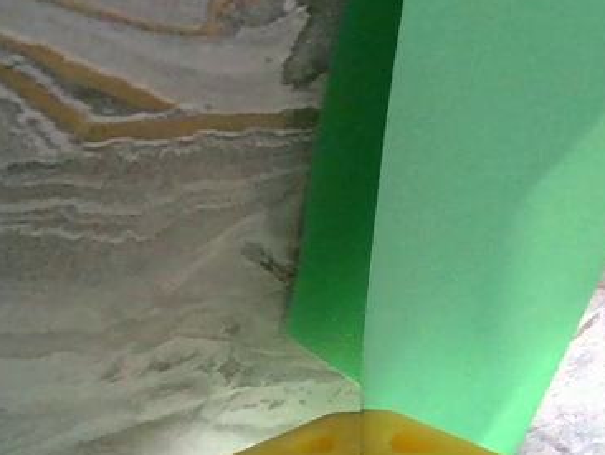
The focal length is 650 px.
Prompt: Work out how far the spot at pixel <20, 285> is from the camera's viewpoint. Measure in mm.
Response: Approximately 67 mm.

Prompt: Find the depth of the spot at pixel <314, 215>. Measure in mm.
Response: Approximately 85 mm.

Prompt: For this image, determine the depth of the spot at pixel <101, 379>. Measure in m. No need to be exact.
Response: Approximately 0.08 m.

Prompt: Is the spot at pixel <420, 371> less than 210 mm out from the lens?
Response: Yes.

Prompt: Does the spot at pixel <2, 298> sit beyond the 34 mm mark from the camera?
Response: Yes.

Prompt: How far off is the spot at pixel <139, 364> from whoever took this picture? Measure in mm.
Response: Approximately 83 mm.

